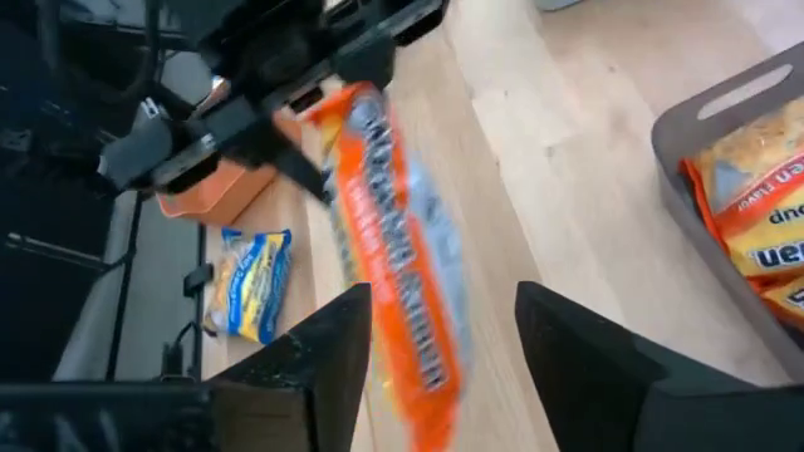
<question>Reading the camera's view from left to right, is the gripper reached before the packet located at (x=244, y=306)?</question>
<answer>no</answer>
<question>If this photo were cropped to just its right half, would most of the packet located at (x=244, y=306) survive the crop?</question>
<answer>no</answer>
